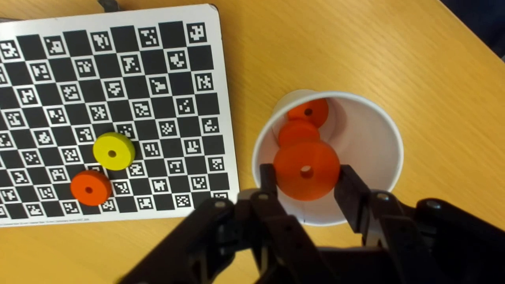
One statement says the yellow disc at (115,143) is right of the image centre; another says it is left. Which should be rejected, the second or the first? Format: JSON
=> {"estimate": "the first"}
Compared with panning left, does panning the camera right carry less or more chance of the orange disc at (91,182) blocking the middle of the view? Format: JSON
=> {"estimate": "less"}
